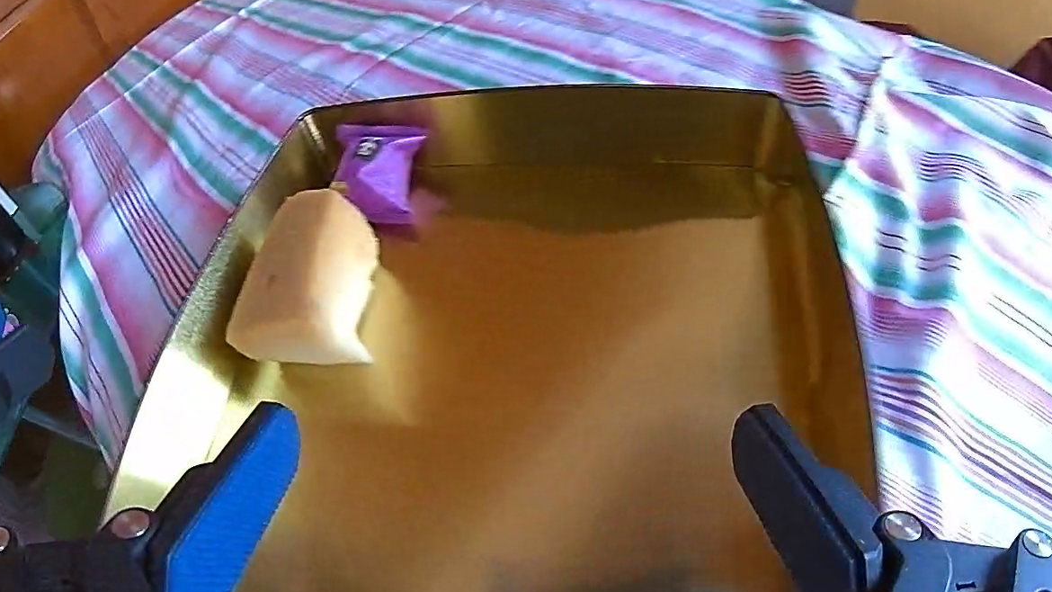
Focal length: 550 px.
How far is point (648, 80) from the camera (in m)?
0.357
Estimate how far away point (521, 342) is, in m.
0.247
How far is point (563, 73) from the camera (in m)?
0.378
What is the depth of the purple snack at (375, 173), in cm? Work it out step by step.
Physical span ≈ 4.1 cm
Opposite edges: (337, 170), (410, 176)
Apparent span = √((410 − 337)² + (176 − 170)²) = 73 px
Distance = focal length × physical span / apparent span = 550 × 4.1 / 73 = 30.9 cm
